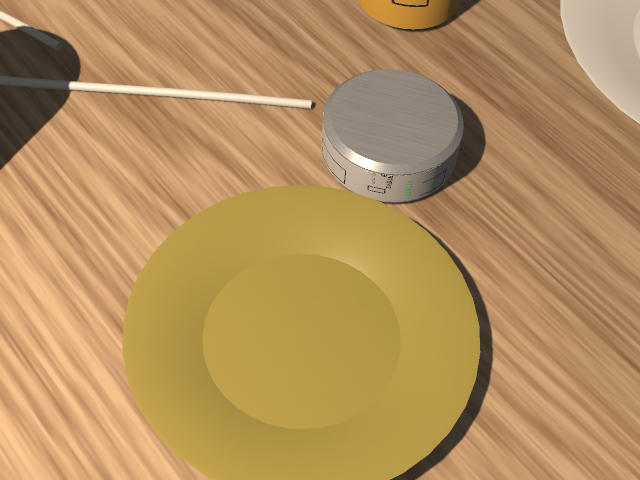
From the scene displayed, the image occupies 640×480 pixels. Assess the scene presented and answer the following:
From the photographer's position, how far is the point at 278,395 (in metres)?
0.475

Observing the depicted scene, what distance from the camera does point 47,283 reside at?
51.4 centimetres

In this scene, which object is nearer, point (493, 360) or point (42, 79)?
point (493, 360)

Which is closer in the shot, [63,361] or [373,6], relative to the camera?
[63,361]

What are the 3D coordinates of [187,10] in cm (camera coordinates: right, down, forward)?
(-9.3, -16.2, 64.6)

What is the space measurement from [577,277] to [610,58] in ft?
0.571

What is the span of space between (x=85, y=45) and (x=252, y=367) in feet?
0.894

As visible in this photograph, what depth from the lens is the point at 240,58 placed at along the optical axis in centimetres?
62.0

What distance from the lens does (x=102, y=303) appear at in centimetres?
50.8

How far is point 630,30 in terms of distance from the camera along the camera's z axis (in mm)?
643

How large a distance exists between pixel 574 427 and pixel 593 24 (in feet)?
0.973

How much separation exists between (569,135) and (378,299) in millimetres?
182

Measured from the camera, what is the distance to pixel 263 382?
47.9cm

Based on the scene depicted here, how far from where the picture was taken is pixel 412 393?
18.59 inches

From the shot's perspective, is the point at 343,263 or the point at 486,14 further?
the point at 486,14

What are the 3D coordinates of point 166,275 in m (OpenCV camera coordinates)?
(-0.084, 0.020, 0.504)

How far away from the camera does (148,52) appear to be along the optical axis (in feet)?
2.036
